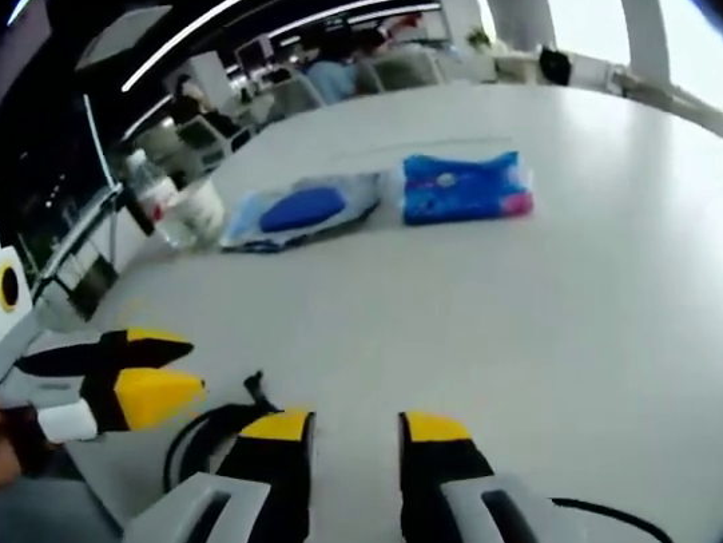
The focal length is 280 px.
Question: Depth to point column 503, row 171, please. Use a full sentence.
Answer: Point column 503, row 171 sits 25.5 cm from the camera.

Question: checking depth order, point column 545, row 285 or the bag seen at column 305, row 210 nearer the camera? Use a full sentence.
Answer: Of point column 545, row 285 and the bag seen at column 305, row 210, the shallower in depth is point column 545, row 285.

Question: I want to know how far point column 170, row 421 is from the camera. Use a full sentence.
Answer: Along the camera's viewing axis, point column 170, row 421 is 17.2 cm out.

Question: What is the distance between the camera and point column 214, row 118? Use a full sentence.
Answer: The distance from the camera to point column 214, row 118 comes out to 183.0 cm.

